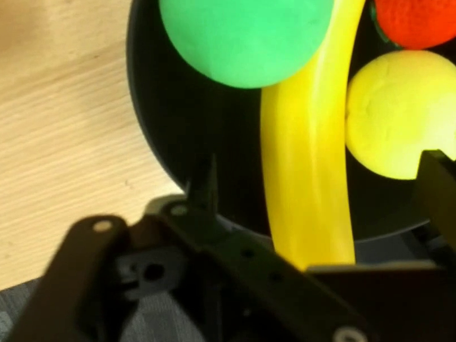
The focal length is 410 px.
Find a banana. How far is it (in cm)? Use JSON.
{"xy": [304, 101], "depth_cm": 16.5}
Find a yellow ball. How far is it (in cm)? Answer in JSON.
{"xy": [412, 104], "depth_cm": 17.1}
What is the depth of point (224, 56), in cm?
13.4
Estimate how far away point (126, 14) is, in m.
0.195
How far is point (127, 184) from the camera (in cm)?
24.8
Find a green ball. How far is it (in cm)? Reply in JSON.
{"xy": [246, 3], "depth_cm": 12.4}
